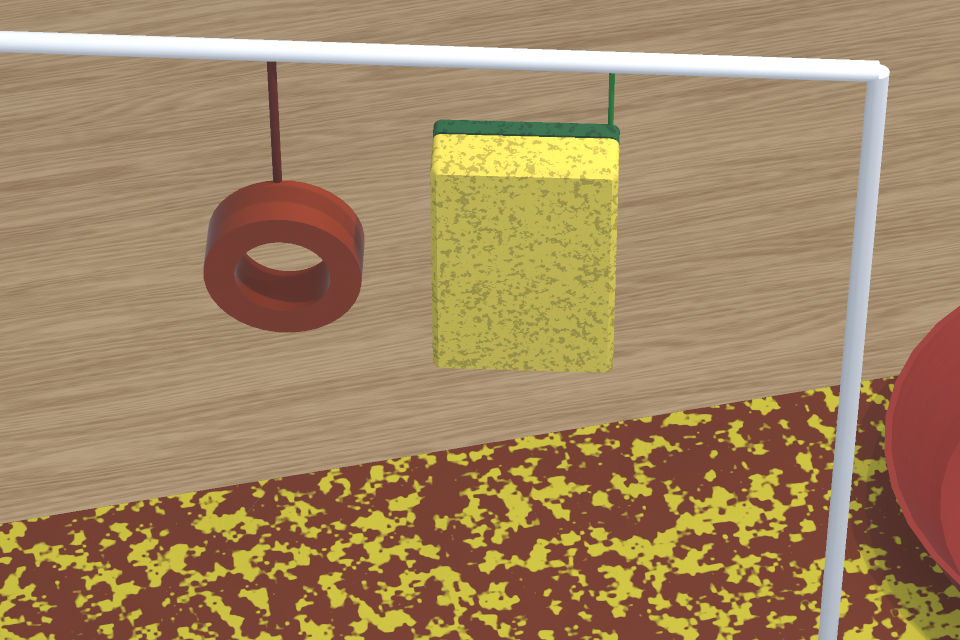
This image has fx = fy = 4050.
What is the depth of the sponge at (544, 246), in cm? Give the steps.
True size ~ 6.0 cm
Opposite edges: (431, 243), (615, 248)
Size in the image = sqrt((615 - 431)**2 + (248 - 243)**2) = 184 px
Depth = focal length * true size / size in the image = 4050 * 6.0 / 184 = 132.1 cm
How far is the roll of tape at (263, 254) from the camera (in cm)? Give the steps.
True size ~ 5.2 cm
Opposite edges: (205, 250), (362, 262)
Size in the image = sqrt((362 - 205)**2 + (262 - 250)**2) = 157 px
Depth = focal length * true size / size in the image = 4050 * 5.2 / 157 = 134.1 cm
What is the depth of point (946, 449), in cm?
177.0
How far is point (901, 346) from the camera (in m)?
3.01
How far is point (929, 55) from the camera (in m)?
3.24
